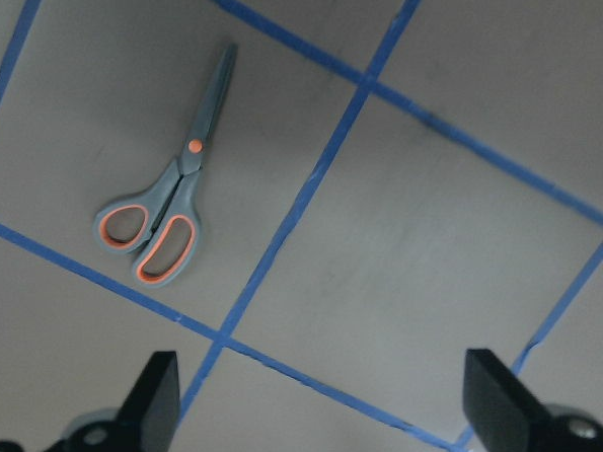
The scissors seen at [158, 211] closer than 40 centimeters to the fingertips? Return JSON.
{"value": true}
